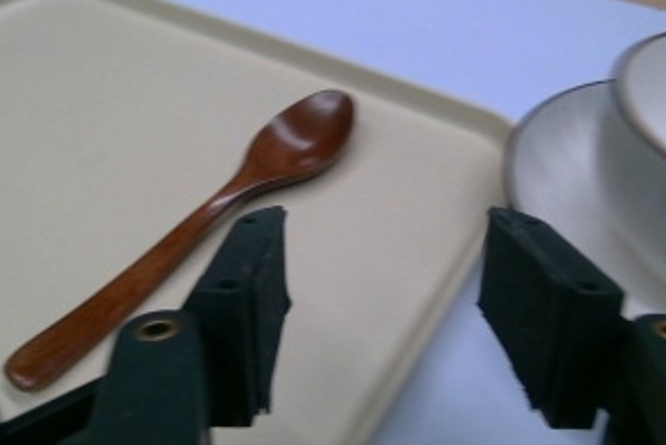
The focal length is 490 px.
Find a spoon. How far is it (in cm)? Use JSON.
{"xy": [299, 143], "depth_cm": 22.3}
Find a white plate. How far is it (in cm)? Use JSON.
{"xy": [551, 170], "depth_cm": 21.3}
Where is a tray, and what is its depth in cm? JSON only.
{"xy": [73, 100], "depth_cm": 27.2}
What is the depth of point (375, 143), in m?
0.25
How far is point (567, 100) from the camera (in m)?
0.22
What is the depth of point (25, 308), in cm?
18.0
